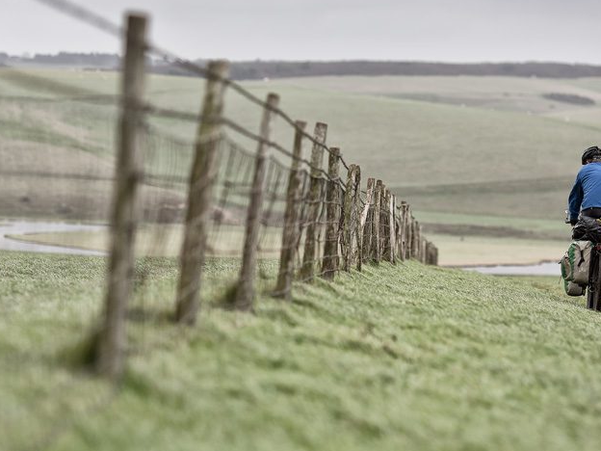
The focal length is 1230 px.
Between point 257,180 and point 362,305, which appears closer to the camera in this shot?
point 257,180

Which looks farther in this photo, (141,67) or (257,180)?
(257,180)

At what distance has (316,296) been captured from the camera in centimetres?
1324

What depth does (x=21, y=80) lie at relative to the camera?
24.6 feet

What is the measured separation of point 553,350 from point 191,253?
5.00 metres

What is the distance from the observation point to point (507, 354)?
11495 millimetres

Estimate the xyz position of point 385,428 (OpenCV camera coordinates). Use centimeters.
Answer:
(51, 121, 744)

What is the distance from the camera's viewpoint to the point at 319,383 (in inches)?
322

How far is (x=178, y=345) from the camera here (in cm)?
812

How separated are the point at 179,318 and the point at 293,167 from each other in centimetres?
380

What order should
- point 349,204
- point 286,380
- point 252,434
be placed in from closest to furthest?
1. point 252,434
2. point 286,380
3. point 349,204

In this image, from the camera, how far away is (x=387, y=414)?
25.4 ft

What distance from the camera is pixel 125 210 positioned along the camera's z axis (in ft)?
22.6

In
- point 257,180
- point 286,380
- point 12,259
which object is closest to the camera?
point 286,380

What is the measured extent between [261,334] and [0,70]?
2.84 meters

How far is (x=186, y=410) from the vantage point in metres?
6.74

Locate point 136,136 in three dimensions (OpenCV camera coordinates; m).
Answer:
(-0.93, -0.51, 6.98)

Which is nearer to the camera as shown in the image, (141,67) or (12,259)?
(141,67)

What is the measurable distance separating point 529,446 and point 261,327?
2.84 m

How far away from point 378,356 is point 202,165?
7.22 feet

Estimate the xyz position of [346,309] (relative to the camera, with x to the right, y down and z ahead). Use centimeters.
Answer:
(47, 87, 1275)

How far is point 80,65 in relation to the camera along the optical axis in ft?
27.1

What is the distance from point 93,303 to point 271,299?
92.5 inches
